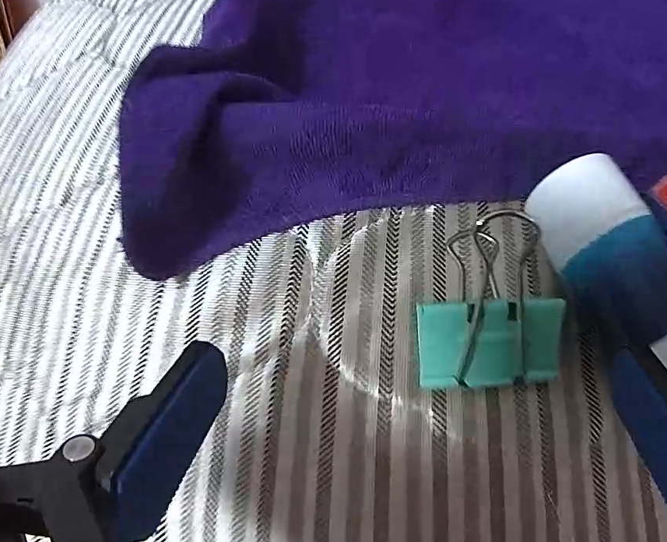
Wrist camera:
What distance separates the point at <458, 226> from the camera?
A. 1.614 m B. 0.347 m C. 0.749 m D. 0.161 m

D. 0.161 m

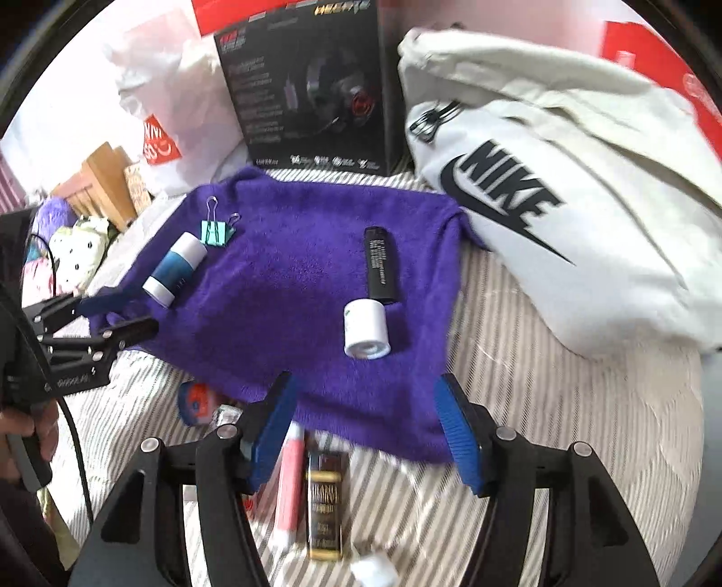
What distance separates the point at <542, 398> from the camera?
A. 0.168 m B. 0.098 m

A. 0.168 m

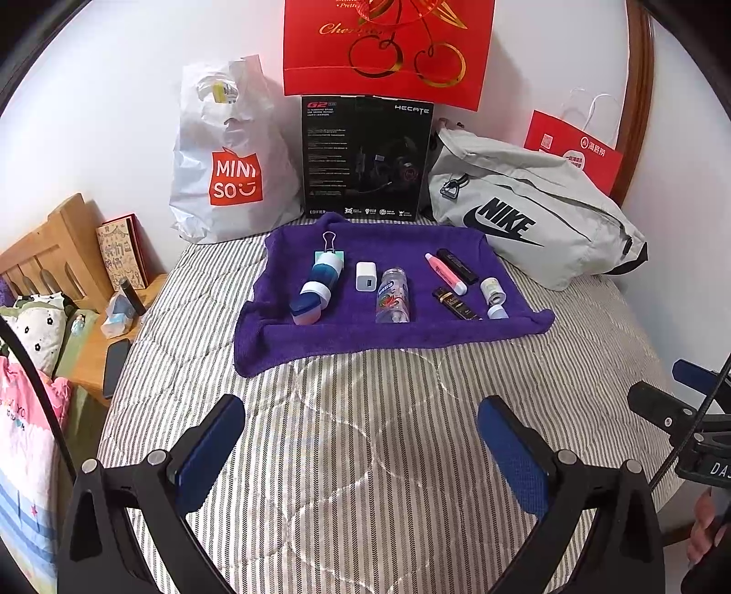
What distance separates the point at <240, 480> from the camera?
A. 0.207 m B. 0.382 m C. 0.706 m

A. 0.207 m

